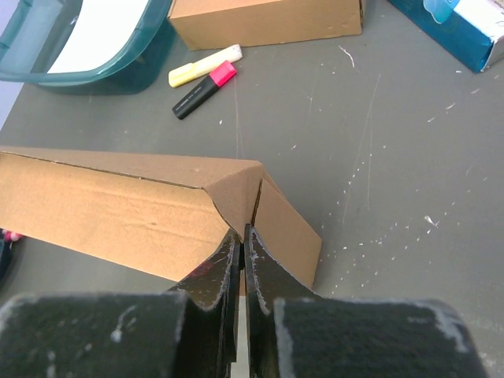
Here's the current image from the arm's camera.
The approach-axis offset between the TCP and the yellow highlighter at (191,71) is 34.4 cm.
Horizontally, the paper box at (466,27) is offset from the gripper to the right.
Moving straight along its axis, the tool tip reaches the level of the paper box at (466,27) after 23.3 cm.
Aligning the TCP with the yellow highlighter at (191,71) requires a shift to the left.
